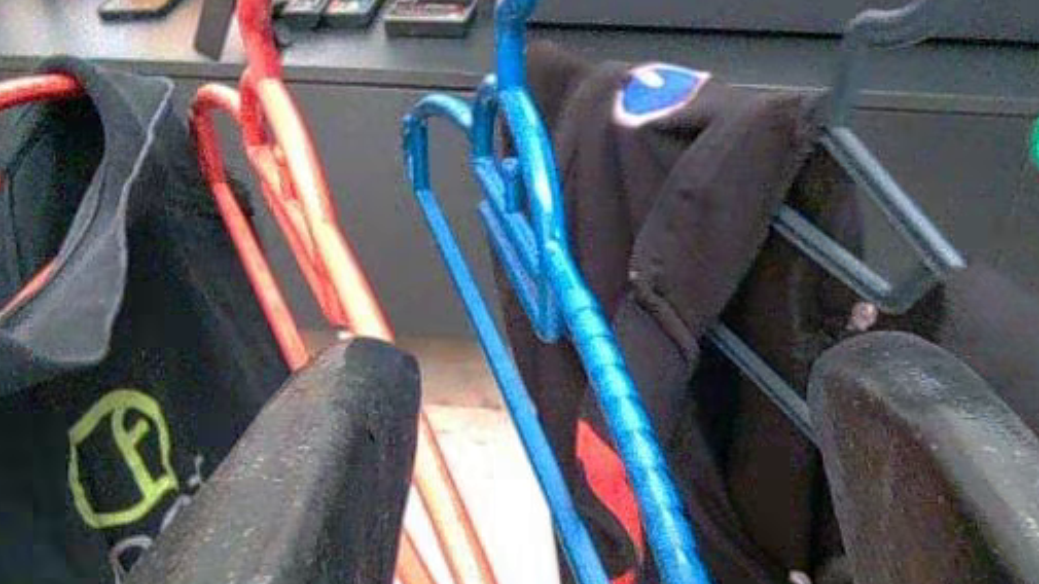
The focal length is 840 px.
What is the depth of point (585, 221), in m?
0.323
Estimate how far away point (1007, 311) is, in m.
0.216
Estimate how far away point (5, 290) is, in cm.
30.4
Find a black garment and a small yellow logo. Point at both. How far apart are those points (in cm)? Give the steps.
Black garment: pixel (62, 422), depth ≈ 31.3 cm
Small yellow logo: pixel (132, 412), depth ≈ 34.0 cm
Gap in the image plane ≈ 1.2 cm
Depth gap = 34.0 - 31.3 = 2.7 cm
Straight-line distance = √(gap in the image plane² + depth gap²) = √(1.2² + 2.7²) = 3.0 cm
